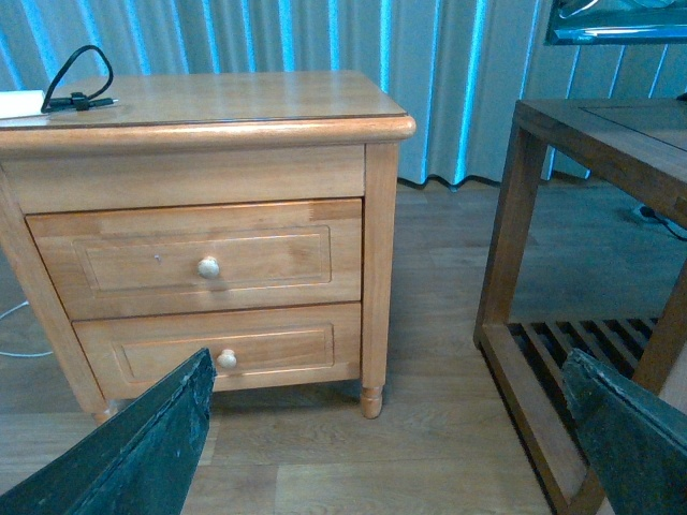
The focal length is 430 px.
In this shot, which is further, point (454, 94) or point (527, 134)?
point (454, 94)

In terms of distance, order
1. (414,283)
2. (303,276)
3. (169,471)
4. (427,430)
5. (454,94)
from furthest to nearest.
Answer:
1. (454,94)
2. (414,283)
3. (427,430)
4. (303,276)
5. (169,471)

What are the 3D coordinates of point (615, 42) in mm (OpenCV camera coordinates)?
(257, -209, 401)

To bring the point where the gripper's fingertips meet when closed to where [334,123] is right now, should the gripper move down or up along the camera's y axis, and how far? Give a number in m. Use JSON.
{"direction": "up", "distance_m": 0.167}

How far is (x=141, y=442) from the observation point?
68 mm

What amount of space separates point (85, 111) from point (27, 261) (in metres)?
0.183

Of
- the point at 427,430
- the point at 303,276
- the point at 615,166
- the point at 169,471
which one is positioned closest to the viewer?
the point at 169,471

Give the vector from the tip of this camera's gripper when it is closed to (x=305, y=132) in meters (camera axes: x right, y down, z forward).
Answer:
(-0.048, -0.157, 0.340)

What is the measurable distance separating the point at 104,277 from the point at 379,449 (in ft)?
1.513

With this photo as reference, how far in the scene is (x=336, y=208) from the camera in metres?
0.498

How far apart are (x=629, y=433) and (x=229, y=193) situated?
1.470 ft

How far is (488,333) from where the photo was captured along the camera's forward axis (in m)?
0.813

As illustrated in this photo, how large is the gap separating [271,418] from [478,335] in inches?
16.77

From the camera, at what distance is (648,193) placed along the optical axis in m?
0.382

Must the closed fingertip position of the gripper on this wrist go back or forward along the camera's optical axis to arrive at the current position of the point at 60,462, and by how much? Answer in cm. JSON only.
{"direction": "back", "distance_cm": 3.8}

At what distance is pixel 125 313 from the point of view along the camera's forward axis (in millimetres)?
541

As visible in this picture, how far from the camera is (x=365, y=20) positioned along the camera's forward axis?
1351mm

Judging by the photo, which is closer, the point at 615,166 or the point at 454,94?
the point at 615,166

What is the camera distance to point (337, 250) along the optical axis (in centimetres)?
52.8

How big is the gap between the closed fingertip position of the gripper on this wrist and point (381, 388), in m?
0.617

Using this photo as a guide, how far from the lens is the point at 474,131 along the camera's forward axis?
1.564 metres

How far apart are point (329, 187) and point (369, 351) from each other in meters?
0.262

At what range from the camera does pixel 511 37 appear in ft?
4.527

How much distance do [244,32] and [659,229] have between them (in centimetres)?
142.3

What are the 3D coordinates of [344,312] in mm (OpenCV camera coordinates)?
(0, 68, 582)

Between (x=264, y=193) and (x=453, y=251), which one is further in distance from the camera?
(x=453, y=251)

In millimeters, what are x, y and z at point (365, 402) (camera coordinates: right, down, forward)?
(34, 229, 695)
